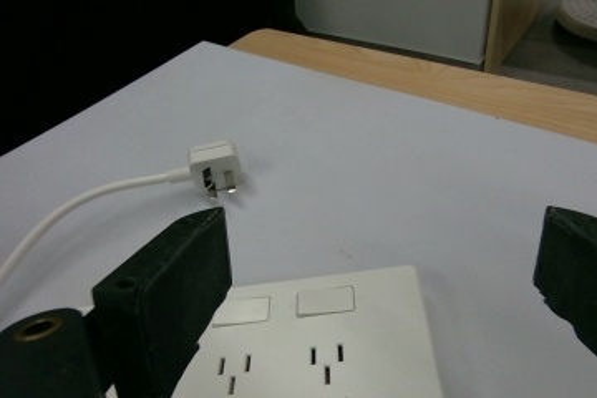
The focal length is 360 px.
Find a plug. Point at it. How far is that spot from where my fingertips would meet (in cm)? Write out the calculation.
Where the fingertips would meet: pixel (379, 226), depth ≈ 11.2 cm
Plug: pixel (216, 168), depth ≈ 26.4 cm
Ahead = object depth − fingertip depth = 26.4 − 11.2 = 15.2 cm
Right of the fingertips ≈ -10.7 cm
Down from the fingertips ≈ -3.2 cm
Total distance = √(ahead² + right² + down²) = √(15.2² + (-10.7)² + (-3.2)²) = 18.9 cm
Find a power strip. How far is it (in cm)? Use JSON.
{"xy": [324, 335], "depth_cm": 17.1}
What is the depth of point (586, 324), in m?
0.08
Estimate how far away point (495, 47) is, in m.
1.32
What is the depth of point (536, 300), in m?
0.19
